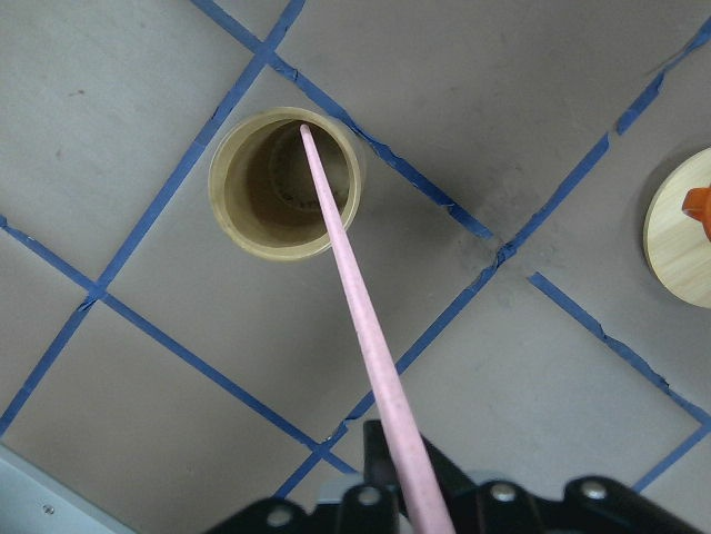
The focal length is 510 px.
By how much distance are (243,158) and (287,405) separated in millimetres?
234

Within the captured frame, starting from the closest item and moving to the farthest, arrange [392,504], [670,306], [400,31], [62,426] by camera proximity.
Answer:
[392,504] → [400,31] → [670,306] → [62,426]

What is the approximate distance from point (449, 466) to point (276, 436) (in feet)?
1.183

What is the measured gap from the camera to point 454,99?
1.240ft

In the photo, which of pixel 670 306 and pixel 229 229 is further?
pixel 670 306

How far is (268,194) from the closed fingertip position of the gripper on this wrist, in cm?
25.7

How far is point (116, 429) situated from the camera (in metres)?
0.464

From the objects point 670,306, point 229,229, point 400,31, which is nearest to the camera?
point 229,229

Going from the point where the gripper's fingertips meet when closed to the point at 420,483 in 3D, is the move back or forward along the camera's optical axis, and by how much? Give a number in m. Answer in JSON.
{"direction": "back", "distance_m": 0.039}

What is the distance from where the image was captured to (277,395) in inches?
17.64

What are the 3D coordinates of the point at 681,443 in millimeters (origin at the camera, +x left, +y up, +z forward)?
(-277, -156, 443)

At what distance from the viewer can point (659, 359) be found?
1.390 feet

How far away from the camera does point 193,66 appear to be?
14.96 inches

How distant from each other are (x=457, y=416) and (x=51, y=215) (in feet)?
1.236

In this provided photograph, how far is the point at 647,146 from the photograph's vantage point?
14.96 inches

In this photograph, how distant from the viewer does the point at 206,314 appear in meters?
0.431

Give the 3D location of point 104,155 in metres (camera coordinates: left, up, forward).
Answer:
(0.201, 0.085, 0.400)

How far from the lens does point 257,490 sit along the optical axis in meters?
0.475

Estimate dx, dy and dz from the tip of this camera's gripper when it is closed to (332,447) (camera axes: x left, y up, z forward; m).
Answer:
(0.037, -0.105, 0.300)

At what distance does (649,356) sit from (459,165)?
22.5 centimetres

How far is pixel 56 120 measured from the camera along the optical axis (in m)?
0.395

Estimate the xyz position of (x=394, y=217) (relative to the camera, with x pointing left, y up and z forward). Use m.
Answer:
(-0.026, 0.036, 0.403)

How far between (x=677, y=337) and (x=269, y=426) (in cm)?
35.2

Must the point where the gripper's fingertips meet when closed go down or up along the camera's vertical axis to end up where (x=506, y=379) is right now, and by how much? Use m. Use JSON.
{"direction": "down", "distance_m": 0.038}

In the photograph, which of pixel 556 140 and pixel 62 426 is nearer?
pixel 556 140

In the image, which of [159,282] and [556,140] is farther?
[159,282]

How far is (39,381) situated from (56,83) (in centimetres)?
25.6
